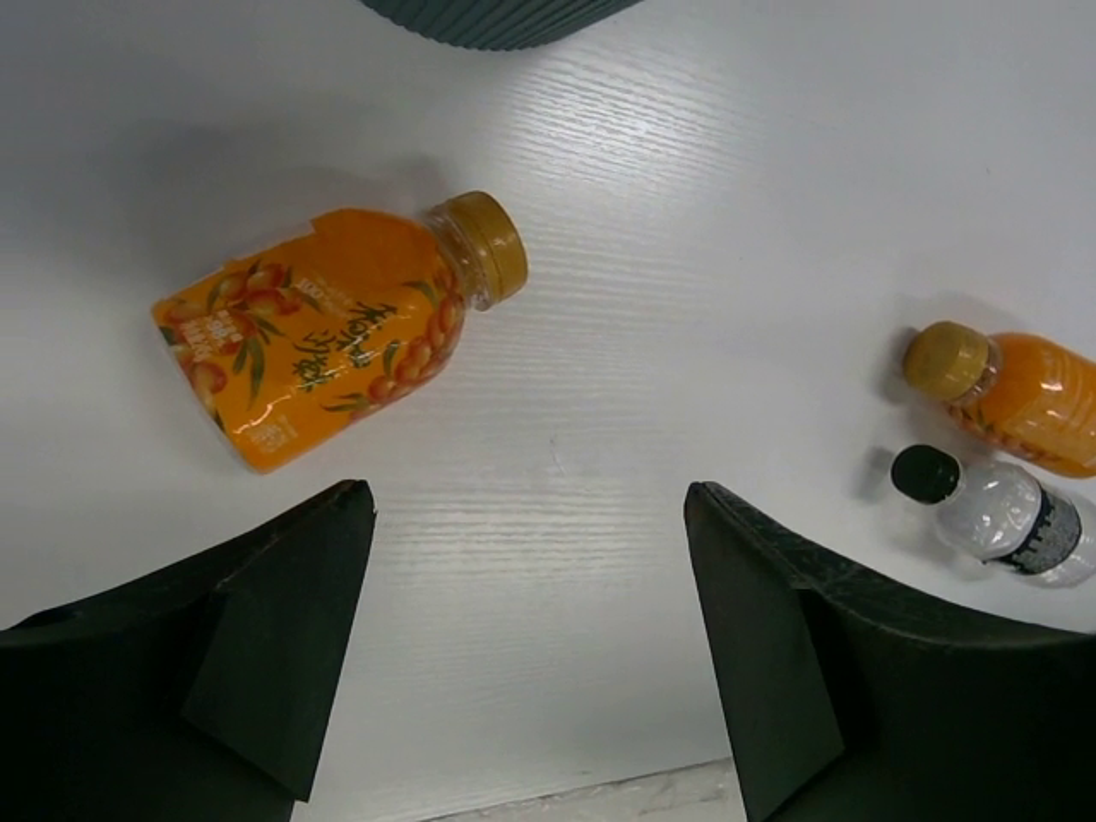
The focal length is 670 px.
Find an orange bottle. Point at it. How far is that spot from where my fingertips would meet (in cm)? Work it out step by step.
Where the fingertips would meet: at (526, 493), depth ≈ 14.9 cm
Orange bottle: at (317, 334), depth ≈ 19.9 cm
Forward = object depth − fingertip depth = 19.9 − 14.9 = 5.0 cm
Right of the fingertips ≈ -6.4 cm
Down from the fingertips ≈ -4.2 cm
Straight-line distance = √(forward² + right² + down²) = √(5.0² + (-6.4)² + (-4.2)²) = 9.1 cm
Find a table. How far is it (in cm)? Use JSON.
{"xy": [651, 257], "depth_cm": 29.7}
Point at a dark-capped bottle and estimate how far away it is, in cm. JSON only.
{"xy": [1002, 516], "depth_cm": 35.7}
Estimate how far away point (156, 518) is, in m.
0.244
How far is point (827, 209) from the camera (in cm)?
32.8
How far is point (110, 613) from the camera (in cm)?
7.6
